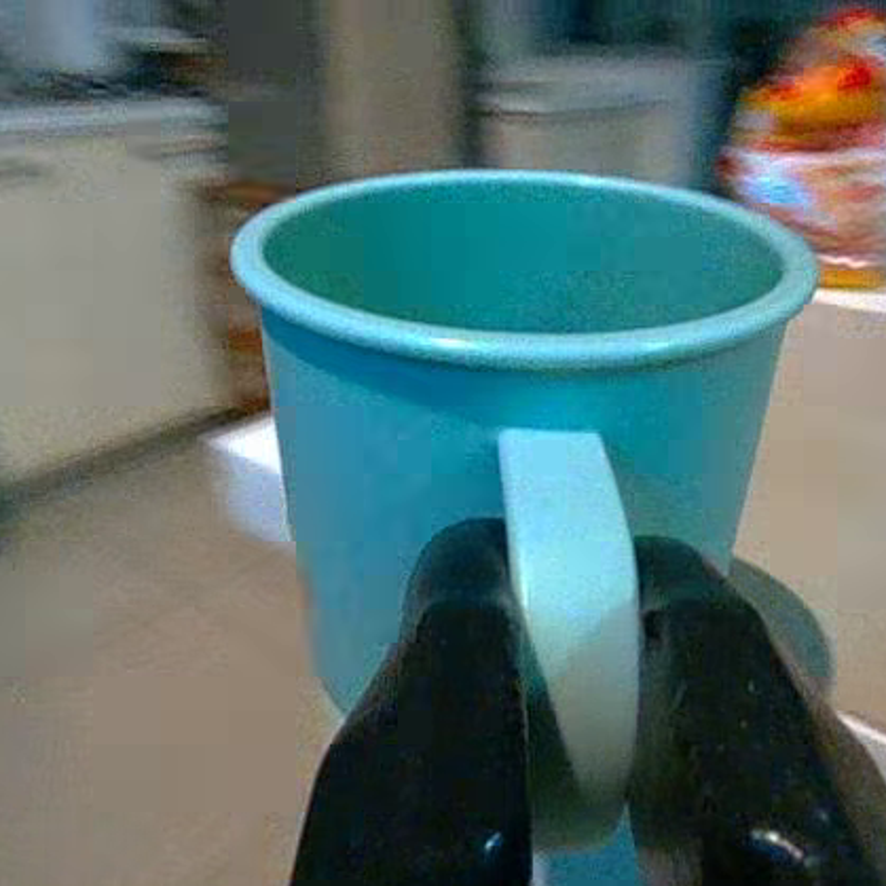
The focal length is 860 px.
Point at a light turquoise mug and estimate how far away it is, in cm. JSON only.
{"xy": [533, 349], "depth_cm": 9.4}
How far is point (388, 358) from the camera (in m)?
0.10
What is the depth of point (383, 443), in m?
0.11
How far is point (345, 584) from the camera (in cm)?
13.4
